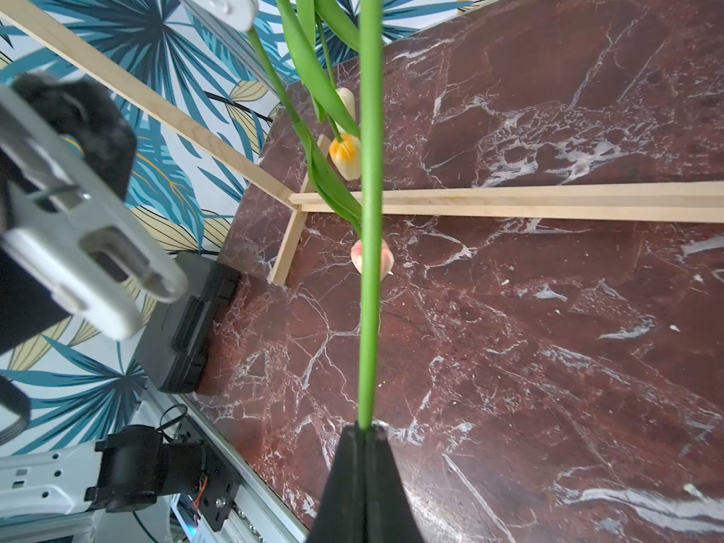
depth order pixel [150, 496] vs the tulip stem @ [370, 306] - farther ... pixel [150, 496]
greater camera distance (pixel [104, 153], pixel [414, 482]) ... pixel [414, 482]
pixel [194, 229] camera range (mm) ... 731
pixel [701, 512] or pixel [493, 369] farther away ... pixel [493, 369]
pixel [504, 57] depth (mm) ... 407
measured distance the tulip stem @ [370, 306] to pixel [150, 496] (mm) ... 497
